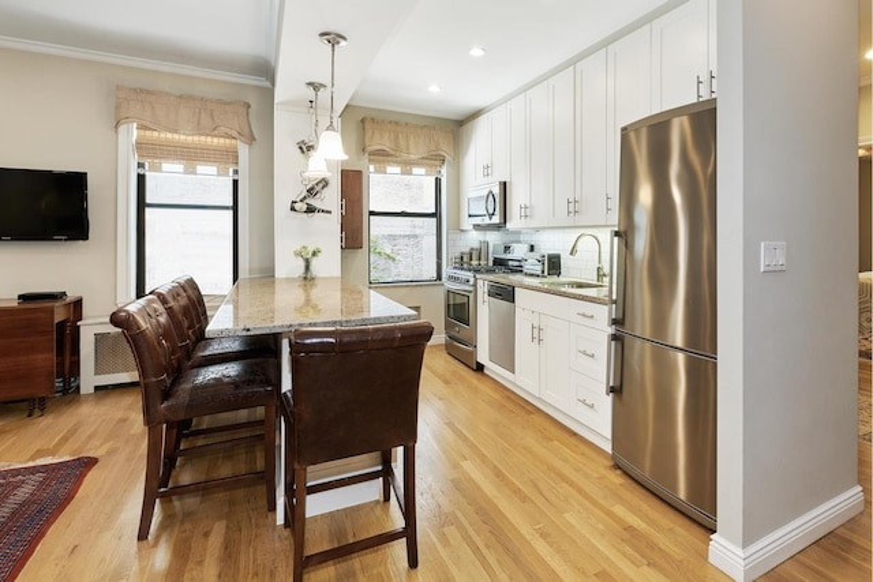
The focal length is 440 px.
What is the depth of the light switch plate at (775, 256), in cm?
167.2
